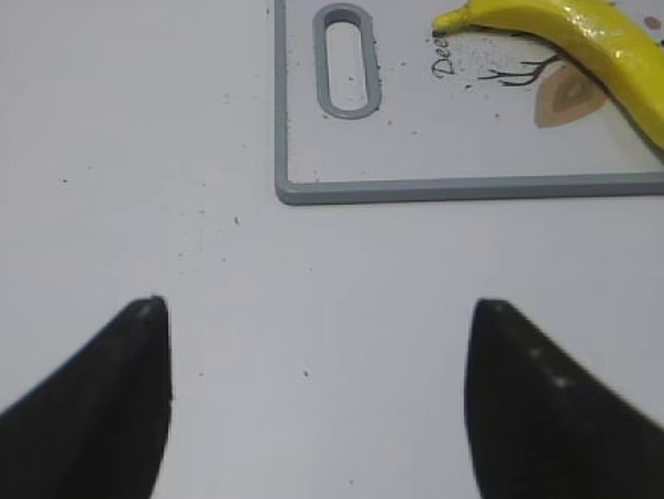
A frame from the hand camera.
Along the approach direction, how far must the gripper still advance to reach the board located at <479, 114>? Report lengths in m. 0.336
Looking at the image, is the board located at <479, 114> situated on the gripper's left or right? right
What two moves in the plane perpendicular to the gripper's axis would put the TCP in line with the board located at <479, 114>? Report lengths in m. right by 0.103; down by 0.063
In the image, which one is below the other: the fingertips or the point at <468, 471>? the point at <468, 471>
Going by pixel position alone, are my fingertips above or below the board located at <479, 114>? below
